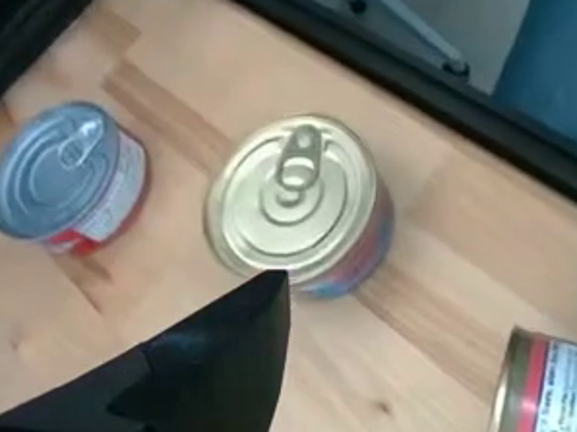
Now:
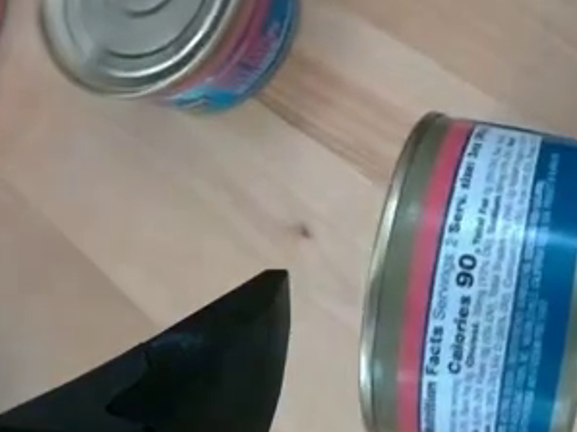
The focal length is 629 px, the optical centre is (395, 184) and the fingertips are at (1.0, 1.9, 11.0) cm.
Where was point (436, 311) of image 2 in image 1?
out of view
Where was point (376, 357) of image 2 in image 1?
out of view
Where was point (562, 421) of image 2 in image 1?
out of view
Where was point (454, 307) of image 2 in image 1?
out of view
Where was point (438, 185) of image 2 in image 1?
[532, 381]
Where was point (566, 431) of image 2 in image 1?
out of view
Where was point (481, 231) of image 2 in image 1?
[563, 415]
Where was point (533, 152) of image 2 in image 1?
out of view
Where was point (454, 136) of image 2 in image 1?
[537, 346]
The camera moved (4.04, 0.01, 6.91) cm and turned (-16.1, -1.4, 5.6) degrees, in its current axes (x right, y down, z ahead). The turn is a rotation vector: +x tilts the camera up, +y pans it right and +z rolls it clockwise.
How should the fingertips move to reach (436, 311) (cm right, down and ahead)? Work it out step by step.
Same point in image 1: out of view, so can't triangulate
Depth by eye ≈ 12.2 cm
Right of the camera = (x − centre x) × depth ÷ focal length = (436 − 395) × 12.2 ÷ 629 = 0.8 cm
Down from the camera = (y − centre y) × depth ÷ focal length = (311 − 184) × 12.2 ÷ 629 = 2.5 cm
From the fingertips = (right, down, depth) − fingertips = (0.8, 2.5, 12.2) − (1.0, 1.9, 11.0) = (-0.2, 0.6, 1.2) cm
Would closing now pinch that exact spot? maybe
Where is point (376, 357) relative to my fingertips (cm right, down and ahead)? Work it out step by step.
Same point in image 1: out of view, so can't triangulate
Depth by eye ≈ 12.7 cm
Right of the camera = (x − centre x) × depth ÷ focal length = (376 − 395) × 12.7 ÷ 629 = -0.4 cm
Down from the camera = (y − centre y) × depth ÷ focal length = (357 − 184) × 12.7 ÷ 629 = 3.5 cm
From the fingertips = (right, down, depth) − fingertips = (-0.4, 3.5, 12.7) − (1.0, 1.9, 11.0) = (-1.4, 1.6, 1.7) cm
Would closing now pinch that exact spot? no
